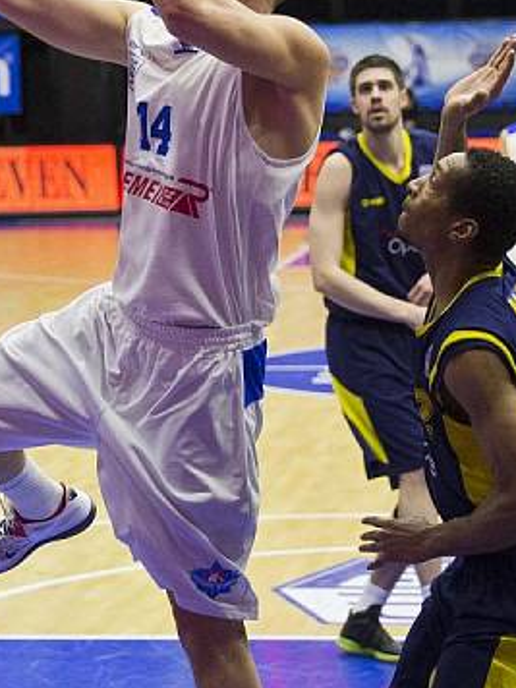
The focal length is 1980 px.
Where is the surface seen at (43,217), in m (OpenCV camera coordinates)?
(-2.55, -1.51, 23.76)

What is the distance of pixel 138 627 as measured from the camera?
675cm

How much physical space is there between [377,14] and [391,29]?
8.12 feet

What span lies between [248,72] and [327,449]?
6043 millimetres

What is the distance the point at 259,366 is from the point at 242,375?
105mm

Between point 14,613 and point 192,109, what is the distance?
10.9ft

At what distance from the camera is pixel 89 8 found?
4280mm

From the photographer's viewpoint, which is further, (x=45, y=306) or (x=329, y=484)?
(x=45, y=306)

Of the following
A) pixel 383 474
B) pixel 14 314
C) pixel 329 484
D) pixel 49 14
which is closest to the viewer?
pixel 49 14

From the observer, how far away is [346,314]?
6.62 metres

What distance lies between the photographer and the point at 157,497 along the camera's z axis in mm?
4010

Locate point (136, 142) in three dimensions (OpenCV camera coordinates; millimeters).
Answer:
(-252, -418, 4125)

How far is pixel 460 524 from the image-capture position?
347 cm

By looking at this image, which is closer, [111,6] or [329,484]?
[111,6]

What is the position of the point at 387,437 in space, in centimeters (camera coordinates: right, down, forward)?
(42, 30, 641)

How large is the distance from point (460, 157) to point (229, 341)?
0.73 m

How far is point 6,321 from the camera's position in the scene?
14.4 meters

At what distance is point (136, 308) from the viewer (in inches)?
162

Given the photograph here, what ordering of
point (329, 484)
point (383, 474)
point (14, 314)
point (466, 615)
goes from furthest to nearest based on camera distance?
point (14, 314), point (329, 484), point (383, 474), point (466, 615)

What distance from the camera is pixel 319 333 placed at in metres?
13.9

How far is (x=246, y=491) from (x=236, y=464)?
0.06m

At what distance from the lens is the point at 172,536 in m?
4.01

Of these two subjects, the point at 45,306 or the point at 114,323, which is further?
the point at 45,306
